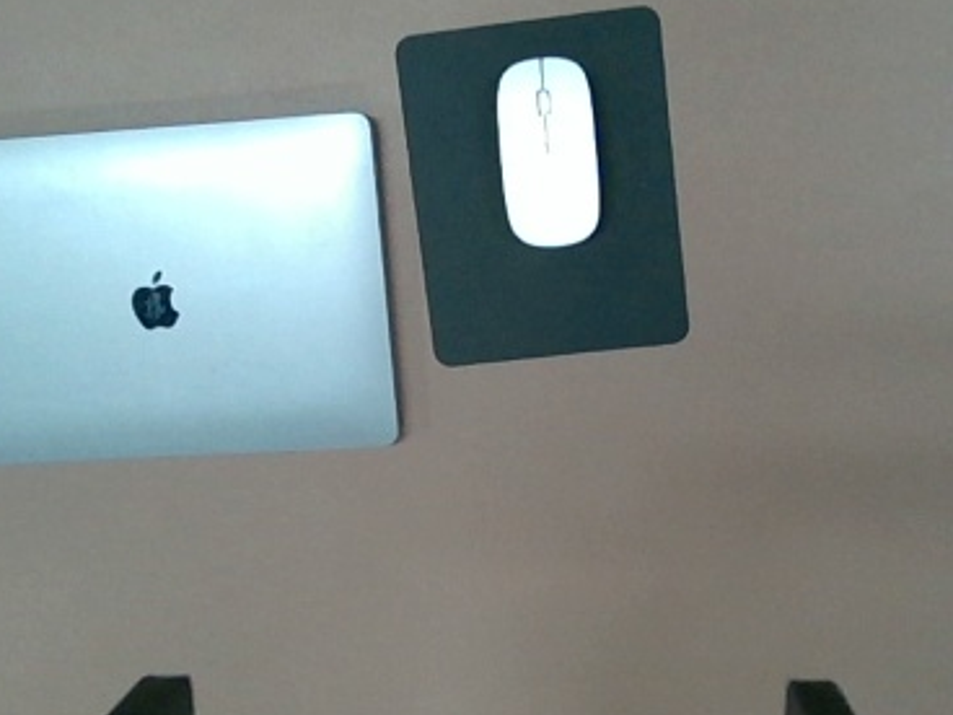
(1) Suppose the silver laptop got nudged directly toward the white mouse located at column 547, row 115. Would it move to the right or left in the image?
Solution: Right
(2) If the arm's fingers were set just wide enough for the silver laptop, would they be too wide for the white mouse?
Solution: Yes
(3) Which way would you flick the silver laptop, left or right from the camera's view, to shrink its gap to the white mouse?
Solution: Right
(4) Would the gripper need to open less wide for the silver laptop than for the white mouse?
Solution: No
